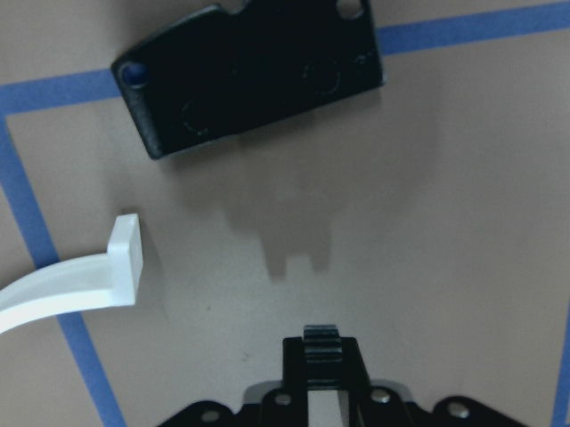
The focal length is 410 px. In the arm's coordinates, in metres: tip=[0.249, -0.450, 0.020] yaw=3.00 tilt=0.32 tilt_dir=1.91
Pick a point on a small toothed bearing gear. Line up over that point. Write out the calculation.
Small toothed bearing gear: pixel (322, 343)
Spot straight below the gripper: (302, 311)
Offset right in the image ≈ 0.000 m
Offset up in the image ≈ 0.015 m (as if seen from straight overhead; perspective puts the point's pixel below the landing spot)
Image right, in the arm's axes = (cos(yaw), sin(yaw)) = (cos(3.00), sin(3.00)) = (-0.990, 0.141)
Image up, in the arm's axes = (-sin(yaw), cos(yaw)) = (-0.141, -0.990)
Move = offset right × image right + offset up × image up = 0.000 × (-0.990, 0.141) + 0.015 × (-0.141, -0.990) = (-0.002, -0.015) m
Goal = tip + move = (0.249, -0.450) + (-0.002, -0.015) = (0.247, -0.465) m
Length of the move = √((-0.002)² + (-0.015)²) = 0.015 m
Lined up before the move (within 0.02 m)? 0.015 < 0.02, so yes
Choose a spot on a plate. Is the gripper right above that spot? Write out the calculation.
Plate: pixel (257, 76)
Spot straight below the gripper: (302, 311)
Offset right in the image ≈ -0.018 m
Offset up in the image ≈ 0.106 m
Image right, in the arm's axes = (cos(yaw), sin(yaw)) = (cos(3.00), sin(3.00)) = (-0.990, 0.141)
Image up, in the arm's axes = (-sin(yaw), cos(yaw)) = (-0.141, -0.990)
Move = offset right × image right + offset up × image up = -0.018 × (-0.990, 0.141) + 0.106 × (-0.141, -0.990) = (0.003, -0.107) m
Goal = tip + move = (0.249, -0.450) + (0.003, -0.107) = (0.252, -0.557) m
Length of the move = √(0.003² + (-0.107)²) = 0.107 m
Lined up (within 0.02 m)? 0.107 ≥ 0.02, so no
